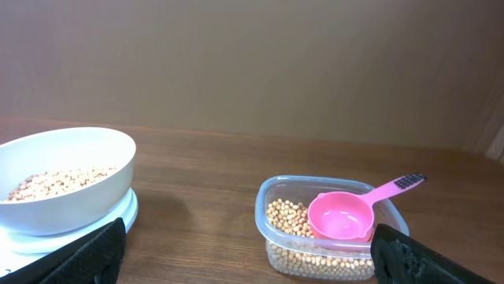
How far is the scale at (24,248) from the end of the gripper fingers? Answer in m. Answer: It's 0.297 m.
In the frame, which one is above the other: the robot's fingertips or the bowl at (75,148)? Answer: The bowl at (75,148) appears above the robot's fingertips in the frame.
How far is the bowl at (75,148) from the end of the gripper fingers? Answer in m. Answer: It's 0.374 m.
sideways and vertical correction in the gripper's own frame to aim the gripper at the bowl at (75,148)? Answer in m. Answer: Go 0.255 m left and 0.092 m down.
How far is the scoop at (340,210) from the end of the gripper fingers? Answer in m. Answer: It's 0.268 m.
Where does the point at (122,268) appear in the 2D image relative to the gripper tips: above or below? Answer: The point at (122,268) appears below the gripper tips in the 2D image.
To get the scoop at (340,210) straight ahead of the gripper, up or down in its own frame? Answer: It's down in the gripper's frame.
